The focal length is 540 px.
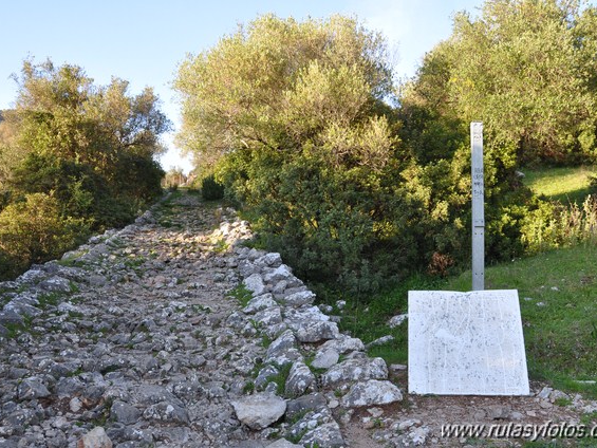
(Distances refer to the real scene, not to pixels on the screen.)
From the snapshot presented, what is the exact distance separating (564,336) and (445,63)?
1169 centimetres

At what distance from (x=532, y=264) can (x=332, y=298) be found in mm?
4119

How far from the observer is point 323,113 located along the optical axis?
13298 millimetres

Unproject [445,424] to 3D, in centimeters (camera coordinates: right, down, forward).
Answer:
(128, 174, 467)

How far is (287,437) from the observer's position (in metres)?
4.80

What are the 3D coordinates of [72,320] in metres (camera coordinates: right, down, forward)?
(-3.29, 1.41, 7.88)

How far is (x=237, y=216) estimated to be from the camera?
2136cm

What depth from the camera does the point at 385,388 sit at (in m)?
5.17

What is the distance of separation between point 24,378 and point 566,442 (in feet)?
16.5

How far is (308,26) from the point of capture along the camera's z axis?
52.6 feet

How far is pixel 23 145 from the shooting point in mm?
24222

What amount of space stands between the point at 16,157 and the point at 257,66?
14.9 m

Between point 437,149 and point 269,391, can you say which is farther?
point 437,149

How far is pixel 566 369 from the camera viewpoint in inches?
239

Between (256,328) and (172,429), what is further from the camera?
(256,328)

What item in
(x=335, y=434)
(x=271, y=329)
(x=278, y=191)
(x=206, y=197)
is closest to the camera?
(x=335, y=434)

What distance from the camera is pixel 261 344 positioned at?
7.19 metres

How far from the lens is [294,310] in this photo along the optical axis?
27.6 ft

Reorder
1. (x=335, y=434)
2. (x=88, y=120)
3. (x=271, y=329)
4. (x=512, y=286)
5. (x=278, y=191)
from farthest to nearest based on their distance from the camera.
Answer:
(x=88, y=120) → (x=278, y=191) → (x=512, y=286) → (x=271, y=329) → (x=335, y=434)

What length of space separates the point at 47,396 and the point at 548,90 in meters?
12.7

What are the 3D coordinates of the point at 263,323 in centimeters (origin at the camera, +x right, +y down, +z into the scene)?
(-50, 145, 782)

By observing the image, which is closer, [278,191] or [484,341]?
[484,341]

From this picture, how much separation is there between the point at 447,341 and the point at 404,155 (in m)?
8.29
